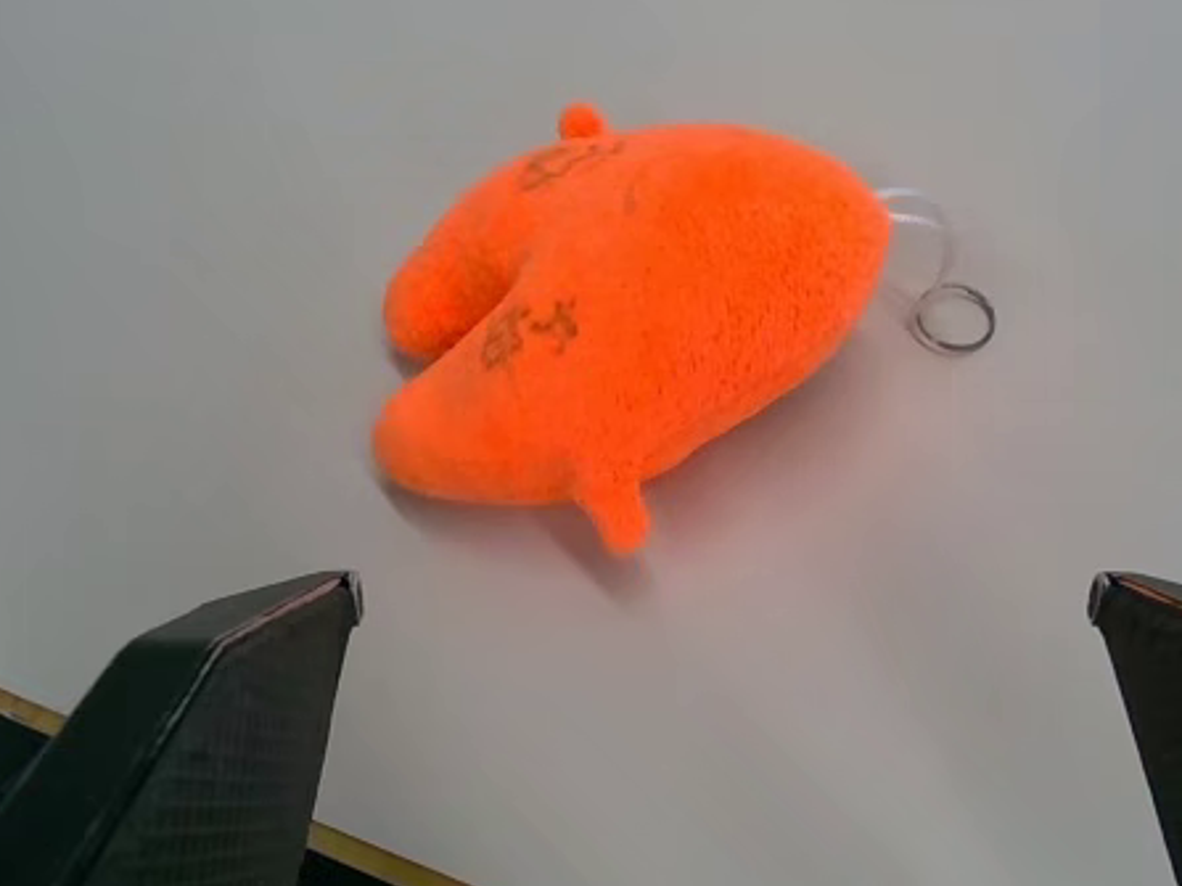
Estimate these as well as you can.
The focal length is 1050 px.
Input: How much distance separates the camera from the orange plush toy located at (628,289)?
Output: 19.9 centimetres
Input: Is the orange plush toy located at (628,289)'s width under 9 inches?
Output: yep
